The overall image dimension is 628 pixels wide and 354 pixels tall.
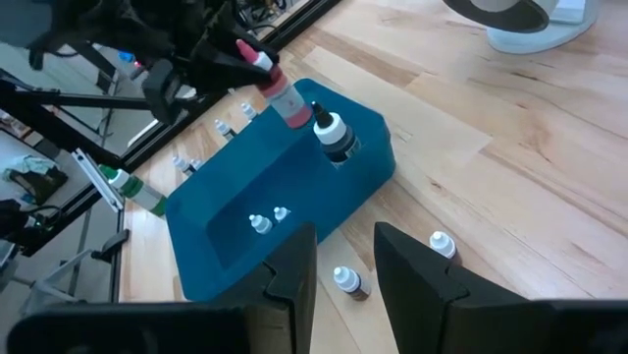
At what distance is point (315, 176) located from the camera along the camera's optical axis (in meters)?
0.405

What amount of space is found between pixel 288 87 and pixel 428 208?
0.199 metres

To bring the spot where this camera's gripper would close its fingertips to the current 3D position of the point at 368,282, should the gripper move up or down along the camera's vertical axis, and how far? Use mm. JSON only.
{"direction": "down", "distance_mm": 75}

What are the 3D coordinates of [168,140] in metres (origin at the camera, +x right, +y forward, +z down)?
(-0.326, 0.706, -0.086)

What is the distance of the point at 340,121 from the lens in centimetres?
29.8

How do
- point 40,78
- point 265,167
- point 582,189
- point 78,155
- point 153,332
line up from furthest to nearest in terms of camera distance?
point 40,78
point 78,155
point 265,167
point 582,189
point 153,332

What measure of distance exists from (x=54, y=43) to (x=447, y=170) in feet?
1.196

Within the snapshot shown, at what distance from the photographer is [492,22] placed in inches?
13.45

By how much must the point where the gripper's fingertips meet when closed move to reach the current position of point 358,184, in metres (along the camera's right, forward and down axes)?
(0.033, 0.213, -0.013)

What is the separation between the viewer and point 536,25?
306mm

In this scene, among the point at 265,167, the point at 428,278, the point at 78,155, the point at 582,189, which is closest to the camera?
the point at 428,278

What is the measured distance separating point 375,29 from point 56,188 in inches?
157.99

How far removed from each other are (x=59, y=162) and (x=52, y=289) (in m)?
1.967

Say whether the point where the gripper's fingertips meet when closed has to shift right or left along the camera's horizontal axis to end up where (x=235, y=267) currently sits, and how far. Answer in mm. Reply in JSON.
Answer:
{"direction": "left", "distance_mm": 85}

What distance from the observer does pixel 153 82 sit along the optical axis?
276mm

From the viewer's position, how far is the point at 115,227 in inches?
23.61

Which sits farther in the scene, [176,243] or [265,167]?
[265,167]

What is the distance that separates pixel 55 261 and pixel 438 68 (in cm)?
314.2

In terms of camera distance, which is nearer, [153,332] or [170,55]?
[153,332]

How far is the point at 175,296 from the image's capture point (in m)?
0.401

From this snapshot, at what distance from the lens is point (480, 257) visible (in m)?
0.255

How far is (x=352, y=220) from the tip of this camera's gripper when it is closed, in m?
0.231

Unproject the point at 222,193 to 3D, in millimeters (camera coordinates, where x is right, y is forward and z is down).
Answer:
(-130, 449, 20)

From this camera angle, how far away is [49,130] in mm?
601

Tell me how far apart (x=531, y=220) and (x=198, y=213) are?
0.386 metres

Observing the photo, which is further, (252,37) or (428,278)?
(252,37)

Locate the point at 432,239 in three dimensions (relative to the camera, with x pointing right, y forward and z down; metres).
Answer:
(0.089, 0.243, 0.046)
